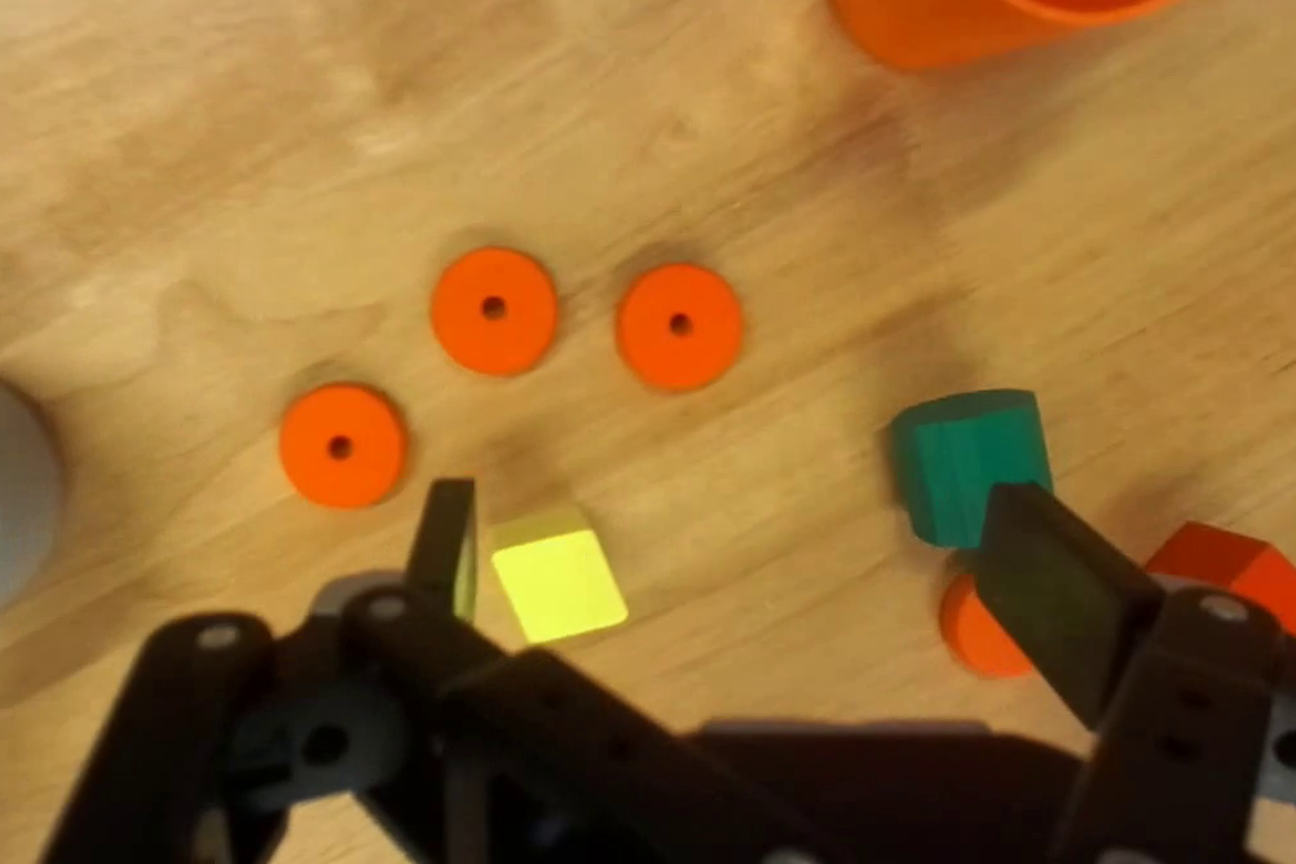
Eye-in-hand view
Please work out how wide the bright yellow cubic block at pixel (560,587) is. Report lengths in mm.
Probably around 28mm.
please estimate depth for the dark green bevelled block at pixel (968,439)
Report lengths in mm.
263mm, roughly.
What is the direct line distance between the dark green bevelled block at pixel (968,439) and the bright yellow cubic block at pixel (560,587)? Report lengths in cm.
Roughly 12.0cm in a straight line.
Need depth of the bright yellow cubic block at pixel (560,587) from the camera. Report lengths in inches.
I'd say 10.2in.
